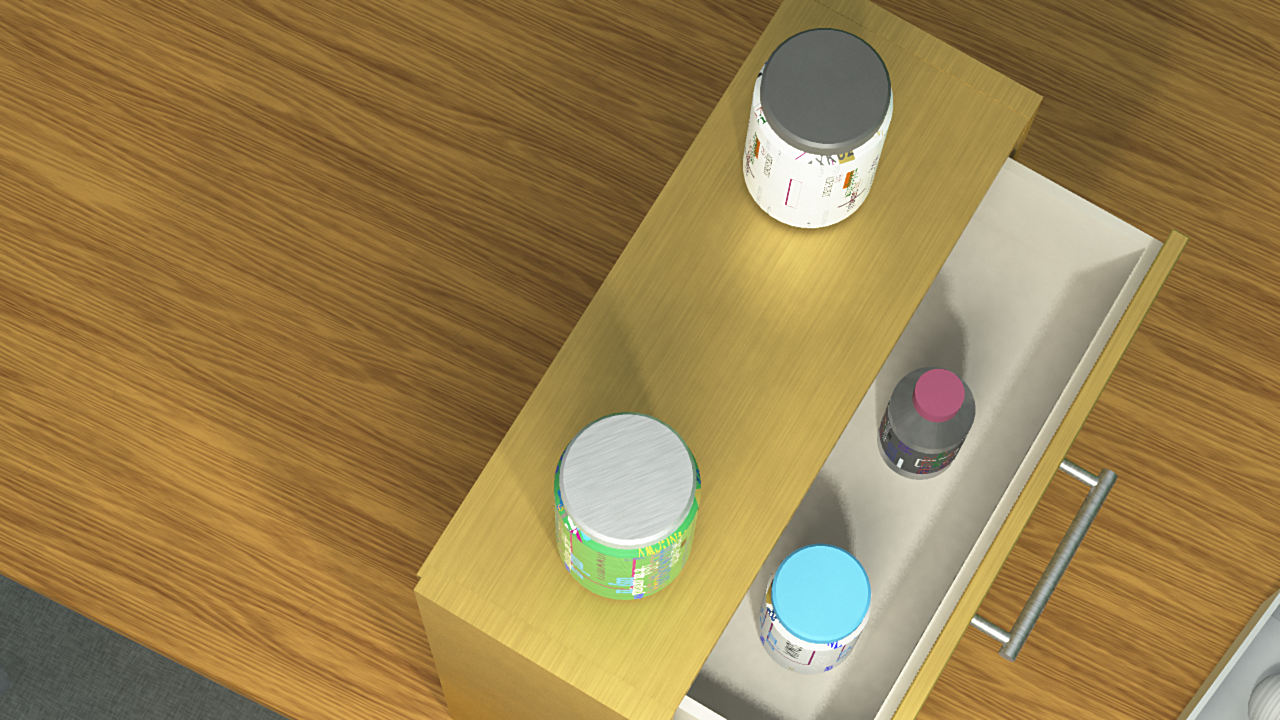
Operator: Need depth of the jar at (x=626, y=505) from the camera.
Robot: Roughly 1.40 m.
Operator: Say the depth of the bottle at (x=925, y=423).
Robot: About 1.61 m from the camera.
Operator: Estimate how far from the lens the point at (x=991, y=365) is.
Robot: The depth is 1.71 m.
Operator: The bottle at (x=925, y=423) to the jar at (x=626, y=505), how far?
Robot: Roughly 0.28 m in a straight line.
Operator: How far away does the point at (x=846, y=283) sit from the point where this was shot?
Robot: Around 1.58 m.
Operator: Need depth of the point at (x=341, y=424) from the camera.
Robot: It's roughly 2.01 m from the lens.
